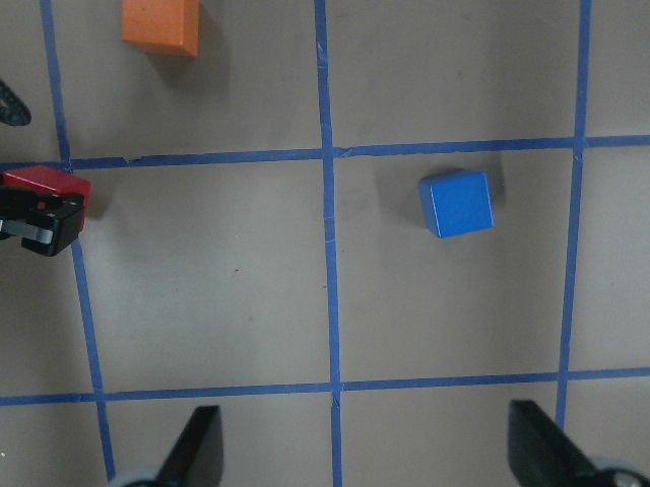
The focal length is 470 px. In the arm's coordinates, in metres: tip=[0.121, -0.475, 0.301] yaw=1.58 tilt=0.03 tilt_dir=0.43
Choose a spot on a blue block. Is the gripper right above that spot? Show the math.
Blue block: at (457, 207)
Where the gripper would land: (336, 260)
Gap right in the picture ≈ 0.103 m
Gap up in the picture ≈ 0.053 m
Picture right, in the arm's axes = (cos(yaw), sin(yaw)) = (cos(1.58), sin(1.58)) = (-0.009, 1.000)
Picture up, in the arm's axes = (-sin(yaw), cos(yaw)) = (-1.000, -0.009)
Move = gap right · picture right + gap up · picture up = 0.103 · (-0.009, 1.000) + 0.053 · (-1.000, -0.009) = (-0.054, 0.103) m
Target = tip + move = (0.121, -0.475) + (-0.054, 0.103) = (0.067, -0.372) m
Length of the move = √((-0.054)² + 0.103²) = 0.116 m
Lined up (within 0.02 m)? 0.116 ≥ 0.02, so no
